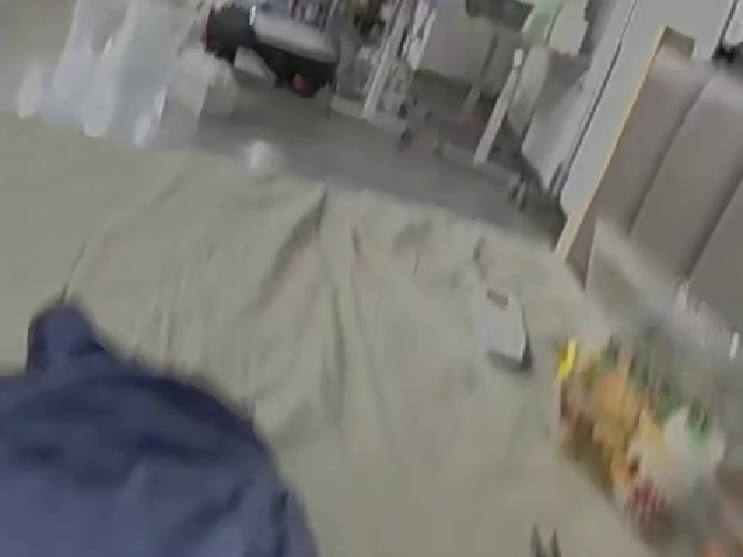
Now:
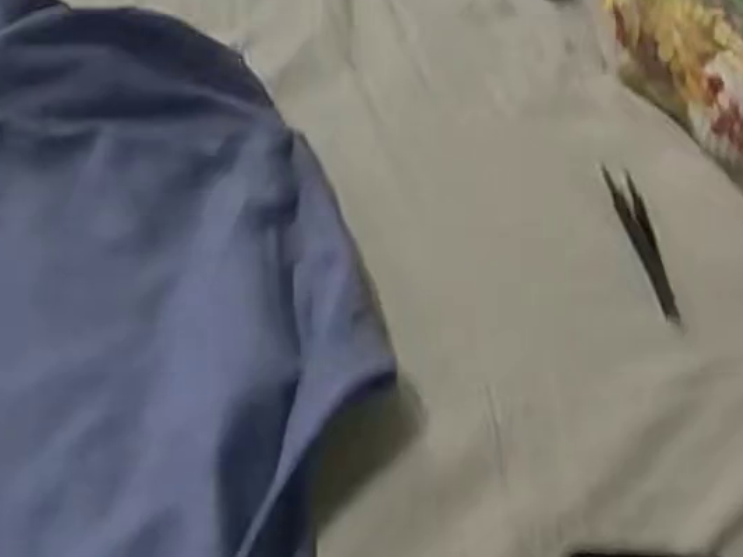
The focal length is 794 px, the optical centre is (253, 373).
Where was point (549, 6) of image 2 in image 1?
[508, 379]
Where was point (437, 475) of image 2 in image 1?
out of view
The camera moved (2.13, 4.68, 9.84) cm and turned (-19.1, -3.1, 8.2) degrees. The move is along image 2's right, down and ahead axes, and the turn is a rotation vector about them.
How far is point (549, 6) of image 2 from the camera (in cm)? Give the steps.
Same point in image 1: (508, 379)
Lens distortion: too large to triangulate
Depth by eye ≈ 56.0 cm
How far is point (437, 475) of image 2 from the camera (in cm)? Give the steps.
Same point in image 1: out of view, so can't triangulate
Depth by eye ≈ 27.8 cm
